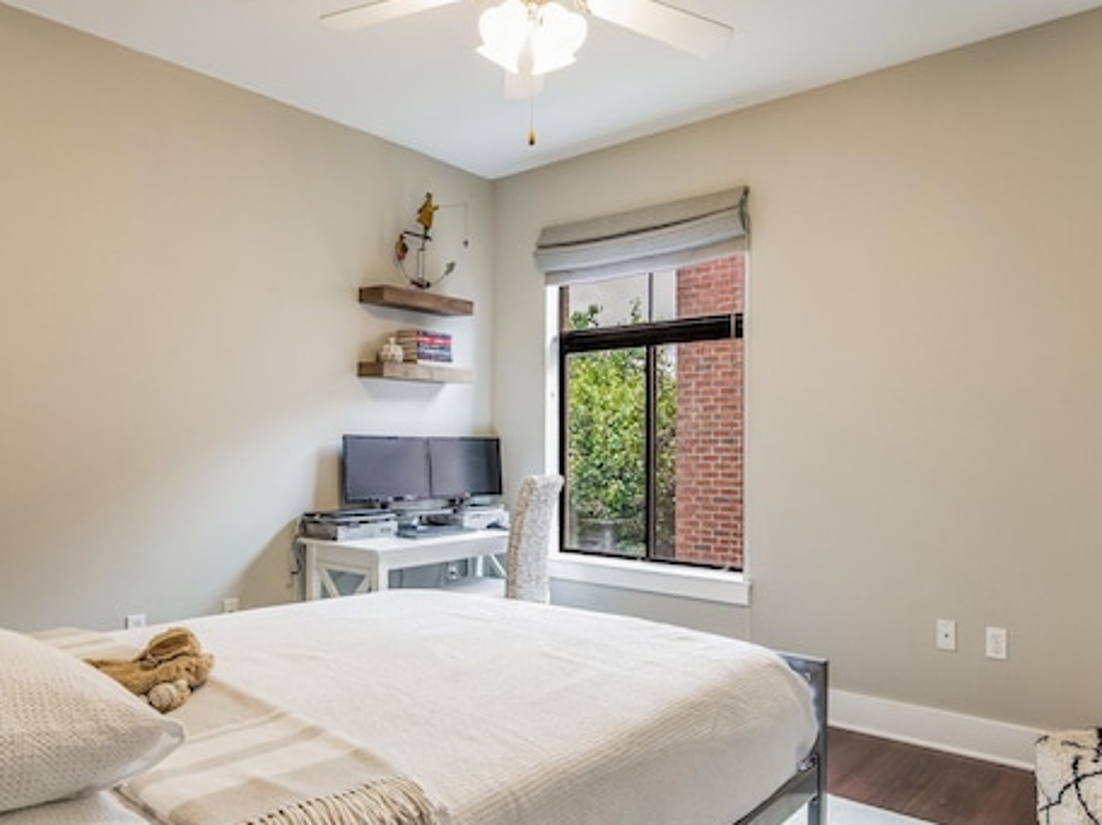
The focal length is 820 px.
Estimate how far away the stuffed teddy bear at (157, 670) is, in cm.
151.0
